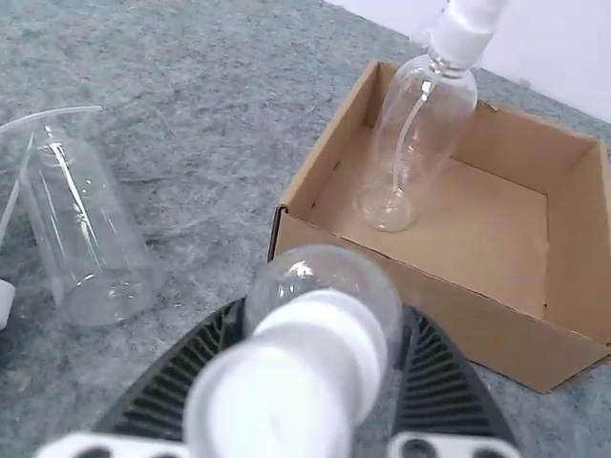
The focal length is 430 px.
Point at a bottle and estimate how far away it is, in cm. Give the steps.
Pixel: (430, 104)
Edge pixels: (388, 88), (465, 126)
Span in pixels = sqrt((465 - 388)^2 + (126 - 88)^2) = 86 px
Physical span ≈ 4.2 cm
Depth = focal length * physical span / span in pixels = 430 * 4.2 / 86 = 21.0 cm
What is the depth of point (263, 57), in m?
0.351
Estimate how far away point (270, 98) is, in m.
0.320
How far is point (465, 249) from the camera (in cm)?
26.2
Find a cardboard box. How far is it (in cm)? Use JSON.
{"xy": [506, 258], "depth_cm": 26.4}
